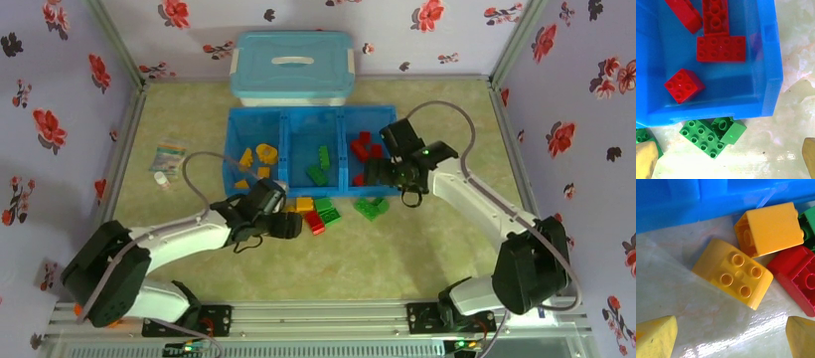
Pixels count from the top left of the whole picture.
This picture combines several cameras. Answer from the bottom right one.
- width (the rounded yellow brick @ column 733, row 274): 3 cm
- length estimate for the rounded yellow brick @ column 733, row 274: 6 cm
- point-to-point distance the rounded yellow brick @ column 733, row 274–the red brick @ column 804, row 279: 6 cm
